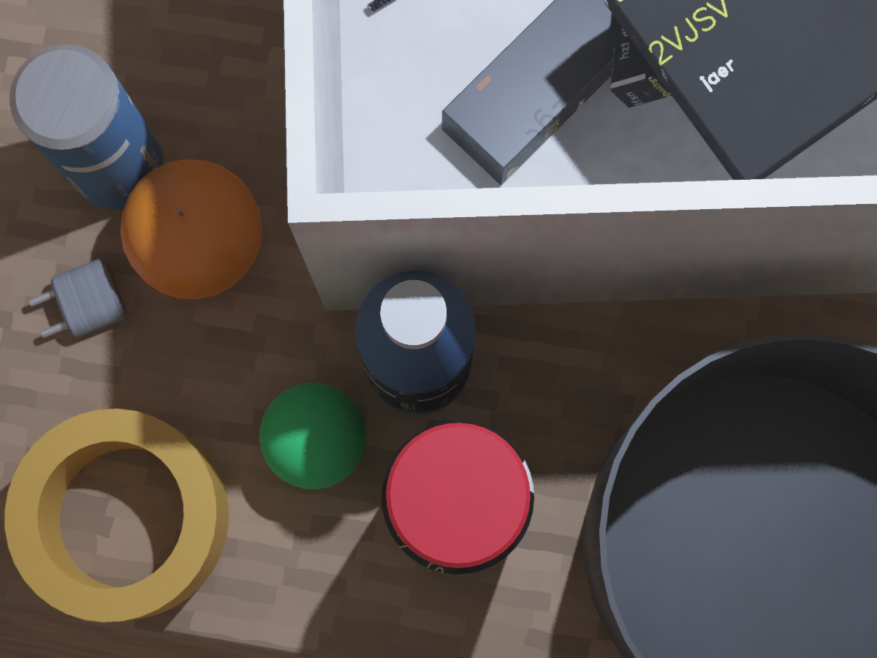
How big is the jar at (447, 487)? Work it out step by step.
Real span ~ 6.9 cm
Edges: (403, 443), (511, 551)
Span in the image = sqrt((511 - 403)**2 + (551 - 443)**2) = 153 px
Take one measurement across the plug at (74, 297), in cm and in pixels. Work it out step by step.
Real span ~ 3.6 cm
Edges: (64, 272), (88, 332)
Span in the image = sqrt((88 - 64)**2 + (332 - 272)**2) = 65 px
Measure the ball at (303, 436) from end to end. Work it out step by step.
Real span ~ 5.6 cm
Edges: (259, 436), (365, 436)
Span in the image = 365 - 259 = 106 px
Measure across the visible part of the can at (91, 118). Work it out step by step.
Real span ~ 5.3 cm
Edges: (48, 160), (123, 88)
Span in the image = sqrt((123 - 48)**2 + (160 - 88)**2) = 104 px
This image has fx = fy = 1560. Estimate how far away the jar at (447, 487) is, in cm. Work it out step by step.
Distance from the camera = focal length * real span / span in the image = 1560 * 6.9 / 153 = 70.4 cm
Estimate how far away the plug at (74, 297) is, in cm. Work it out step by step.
Distance from the camera = focal length * real span / span in the image = 1560 * 3.6 / 65 = 86.4 cm
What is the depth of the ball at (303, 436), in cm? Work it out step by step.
Distance from the camera = focal length * real span / span in the image = 1560 * 5.6 / 106 = 82.4 cm
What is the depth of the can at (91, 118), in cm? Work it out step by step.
Distance from the camera = focal length * real span / span in the image = 1560 * 5.3 / 104 = 79.5 cm
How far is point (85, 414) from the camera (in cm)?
81.9
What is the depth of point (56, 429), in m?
0.817
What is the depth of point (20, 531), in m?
0.809
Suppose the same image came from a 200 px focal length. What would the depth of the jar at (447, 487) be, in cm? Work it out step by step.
Distance from the camera = focal length * real span / span in the image = 200 * 6.9 / 153 = 9.0 cm
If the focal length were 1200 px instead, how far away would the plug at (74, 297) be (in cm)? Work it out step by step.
Distance from the camera = focal length * real span / span in the image = 1200 * 3.6 / 65 = 66.5 cm
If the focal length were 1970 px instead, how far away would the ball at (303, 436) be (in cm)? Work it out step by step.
Distance from the camera = focal length * real span / span in the image = 1970 * 5.6 / 106 = 104.1 cm
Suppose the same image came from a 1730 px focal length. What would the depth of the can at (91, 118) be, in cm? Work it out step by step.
Distance from the camera = focal length * real span / span in the image = 1730 * 5.3 / 104 = 88.2 cm
